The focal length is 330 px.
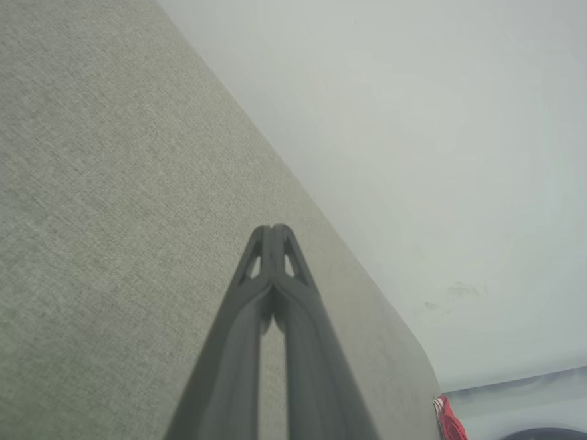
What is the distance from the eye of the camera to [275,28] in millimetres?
551

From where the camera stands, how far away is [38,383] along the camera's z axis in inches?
5.12

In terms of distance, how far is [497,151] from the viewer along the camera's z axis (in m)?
0.641

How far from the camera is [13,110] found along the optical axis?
0.159 metres

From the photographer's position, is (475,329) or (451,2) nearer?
(451,2)

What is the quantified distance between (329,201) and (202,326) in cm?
57.6

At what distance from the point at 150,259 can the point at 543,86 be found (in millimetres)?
692

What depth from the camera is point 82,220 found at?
0.553 feet

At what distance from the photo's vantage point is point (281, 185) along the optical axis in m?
0.387

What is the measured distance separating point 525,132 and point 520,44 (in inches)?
6.55

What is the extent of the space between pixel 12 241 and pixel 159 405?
0.107m

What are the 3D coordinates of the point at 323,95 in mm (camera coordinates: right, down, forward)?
(57, -237, 611)

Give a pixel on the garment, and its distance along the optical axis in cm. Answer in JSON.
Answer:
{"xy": [454, 433], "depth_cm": 52.8}

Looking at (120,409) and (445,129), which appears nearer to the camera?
(120,409)

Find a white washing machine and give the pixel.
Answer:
[578,421]

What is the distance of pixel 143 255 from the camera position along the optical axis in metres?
0.192

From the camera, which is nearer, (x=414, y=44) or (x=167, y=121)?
(x=167, y=121)

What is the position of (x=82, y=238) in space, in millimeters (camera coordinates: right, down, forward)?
(-110, 9, 165)

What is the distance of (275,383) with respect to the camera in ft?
0.790
